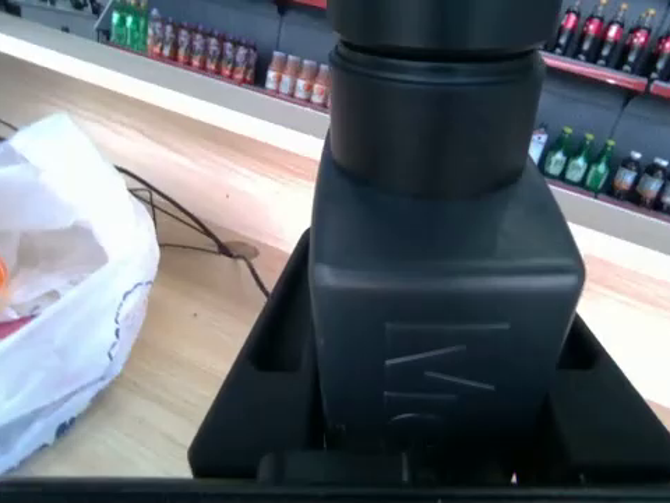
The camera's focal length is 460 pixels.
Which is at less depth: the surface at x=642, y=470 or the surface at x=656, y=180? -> The nearer one is the surface at x=642, y=470.
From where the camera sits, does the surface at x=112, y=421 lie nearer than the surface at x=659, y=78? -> yep
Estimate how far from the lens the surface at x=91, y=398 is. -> About 29.5cm.
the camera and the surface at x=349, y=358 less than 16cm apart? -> yep
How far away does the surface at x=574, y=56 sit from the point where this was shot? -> Estimated at 151.6cm.
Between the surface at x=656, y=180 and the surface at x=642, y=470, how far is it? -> It comes to 177.0cm.
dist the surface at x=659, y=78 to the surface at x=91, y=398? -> Just about 179.3cm.
